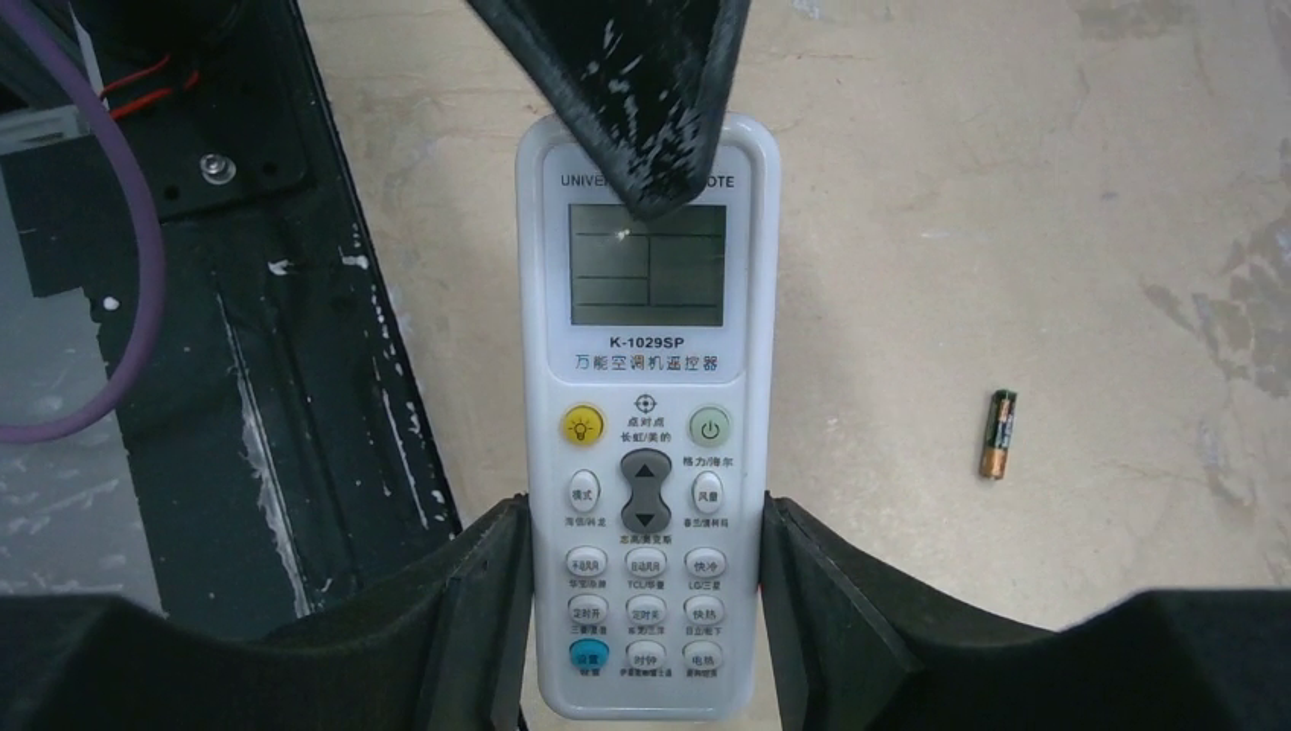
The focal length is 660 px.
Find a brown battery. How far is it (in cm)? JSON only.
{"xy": [997, 440], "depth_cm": 30.8}
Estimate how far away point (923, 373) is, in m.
0.319
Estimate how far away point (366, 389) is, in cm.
28.2
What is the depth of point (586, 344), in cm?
12.5
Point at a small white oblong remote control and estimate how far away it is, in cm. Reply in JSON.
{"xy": [647, 296], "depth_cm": 12.3}
